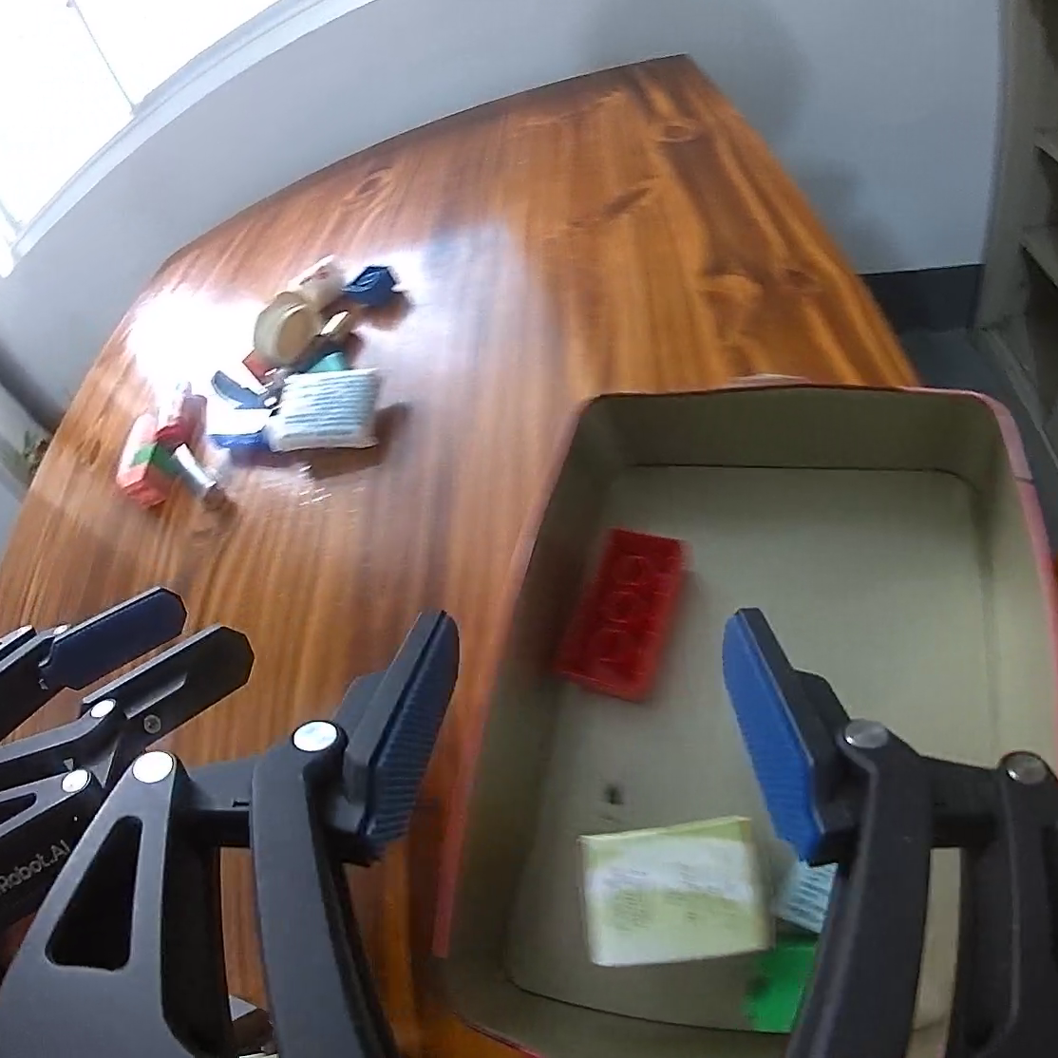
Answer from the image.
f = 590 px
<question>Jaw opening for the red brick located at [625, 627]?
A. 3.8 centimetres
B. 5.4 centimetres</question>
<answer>A</answer>
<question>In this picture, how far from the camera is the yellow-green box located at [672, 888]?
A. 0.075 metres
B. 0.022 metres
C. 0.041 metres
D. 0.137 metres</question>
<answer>D</answer>
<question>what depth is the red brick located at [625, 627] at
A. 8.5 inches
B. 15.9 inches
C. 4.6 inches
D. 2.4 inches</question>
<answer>A</answer>
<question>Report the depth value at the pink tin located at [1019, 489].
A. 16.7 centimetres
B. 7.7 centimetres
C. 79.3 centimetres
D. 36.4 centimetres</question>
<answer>A</answer>
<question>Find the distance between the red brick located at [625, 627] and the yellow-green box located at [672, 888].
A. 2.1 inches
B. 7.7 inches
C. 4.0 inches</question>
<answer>C</answer>
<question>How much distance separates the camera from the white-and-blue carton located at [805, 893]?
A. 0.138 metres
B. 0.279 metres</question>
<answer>A</answer>
